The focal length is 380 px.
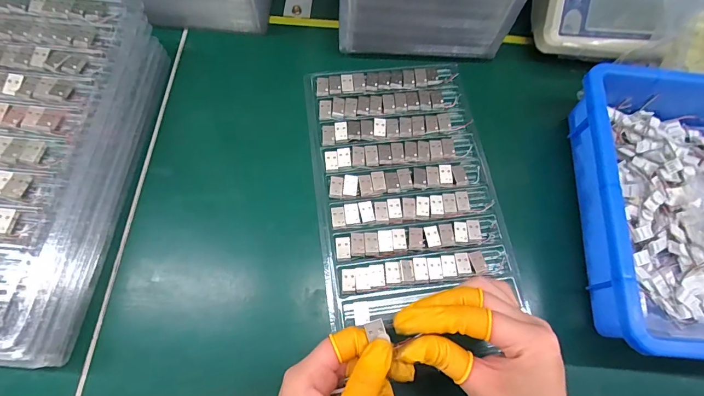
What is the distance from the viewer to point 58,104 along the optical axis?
0.300 meters

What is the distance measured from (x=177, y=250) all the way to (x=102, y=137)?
11.3 centimetres

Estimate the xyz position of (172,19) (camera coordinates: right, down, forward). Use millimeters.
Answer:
(-191, -190, 402)

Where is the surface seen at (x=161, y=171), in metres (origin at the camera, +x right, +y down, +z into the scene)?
(-0.175, -0.024, 0.346)

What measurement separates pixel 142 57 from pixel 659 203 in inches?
19.26

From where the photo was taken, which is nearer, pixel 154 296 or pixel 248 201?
pixel 154 296

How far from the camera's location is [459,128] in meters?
0.371

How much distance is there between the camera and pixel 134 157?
1.131 ft

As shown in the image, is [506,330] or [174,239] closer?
[506,330]

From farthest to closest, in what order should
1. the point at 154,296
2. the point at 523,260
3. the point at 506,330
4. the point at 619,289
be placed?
the point at 523,260 > the point at 154,296 > the point at 619,289 > the point at 506,330

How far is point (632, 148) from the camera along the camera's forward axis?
363 mm

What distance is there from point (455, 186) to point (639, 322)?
0.167 m

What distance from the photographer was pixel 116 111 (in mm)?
327

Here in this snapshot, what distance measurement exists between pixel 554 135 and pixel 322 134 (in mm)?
236

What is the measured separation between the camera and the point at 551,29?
1.267 ft

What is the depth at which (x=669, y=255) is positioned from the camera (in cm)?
33.1

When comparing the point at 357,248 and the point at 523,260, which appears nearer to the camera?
the point at 357,248

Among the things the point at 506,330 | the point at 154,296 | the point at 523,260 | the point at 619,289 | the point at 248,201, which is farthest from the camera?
the point at 523,260

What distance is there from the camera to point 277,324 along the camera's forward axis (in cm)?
30.4

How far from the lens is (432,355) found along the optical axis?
0.226 metres

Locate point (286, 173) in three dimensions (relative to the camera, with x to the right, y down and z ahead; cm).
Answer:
(-6.2, -2.3, 35.6)

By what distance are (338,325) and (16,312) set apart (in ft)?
0.719

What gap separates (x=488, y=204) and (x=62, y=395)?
1.234 feet
